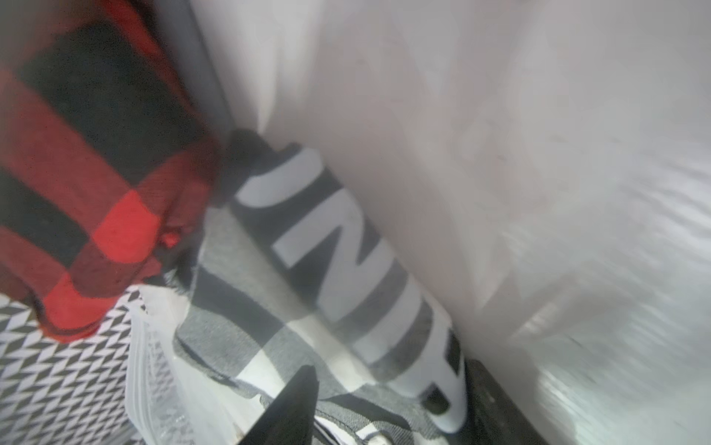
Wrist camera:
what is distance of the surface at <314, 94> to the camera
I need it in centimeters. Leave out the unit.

8.7

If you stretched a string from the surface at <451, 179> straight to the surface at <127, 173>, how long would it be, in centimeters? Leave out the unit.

11.1

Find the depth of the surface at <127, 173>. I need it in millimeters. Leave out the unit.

89

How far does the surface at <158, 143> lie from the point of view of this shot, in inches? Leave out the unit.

3.6

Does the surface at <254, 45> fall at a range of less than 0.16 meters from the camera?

yep

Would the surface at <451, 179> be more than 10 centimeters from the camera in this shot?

nope

